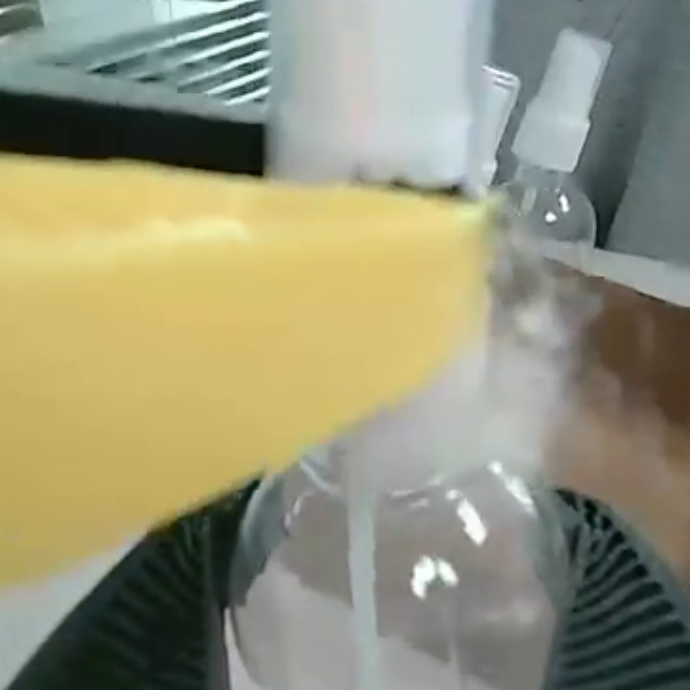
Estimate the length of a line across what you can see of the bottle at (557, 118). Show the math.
True size ≈ 7.8 cm
Edge pixels: (549, 239), (564, 32)
Size in the image = √((564 - 549)² + (239 - 32)²) = 208 px
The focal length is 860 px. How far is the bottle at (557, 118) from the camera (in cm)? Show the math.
Depth = focal length × true size / size in the image = 860 × 7.8 / 208 = 32.2 cm
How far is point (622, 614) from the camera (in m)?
0.10
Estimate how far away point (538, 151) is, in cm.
31.0
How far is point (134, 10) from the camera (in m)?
0.97
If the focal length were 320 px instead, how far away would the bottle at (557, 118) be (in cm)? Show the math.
Depth = focal length × true size / size in the image = 320 × 7.8 / 208 = 12.0 cm
